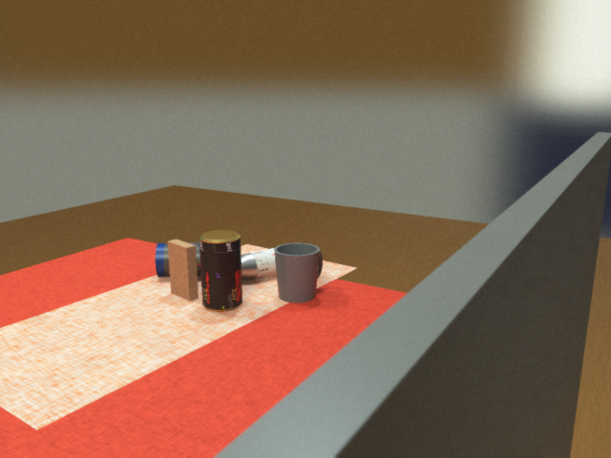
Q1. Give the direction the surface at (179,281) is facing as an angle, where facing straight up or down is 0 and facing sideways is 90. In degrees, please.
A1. 90

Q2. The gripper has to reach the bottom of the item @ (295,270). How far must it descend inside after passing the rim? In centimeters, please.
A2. 8.0

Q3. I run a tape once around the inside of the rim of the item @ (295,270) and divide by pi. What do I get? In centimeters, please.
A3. 6.8

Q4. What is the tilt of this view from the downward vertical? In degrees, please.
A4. 75

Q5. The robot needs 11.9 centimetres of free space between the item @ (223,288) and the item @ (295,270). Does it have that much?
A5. no

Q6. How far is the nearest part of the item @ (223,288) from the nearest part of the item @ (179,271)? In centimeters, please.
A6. 2.1

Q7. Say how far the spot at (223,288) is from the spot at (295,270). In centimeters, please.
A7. 12.1

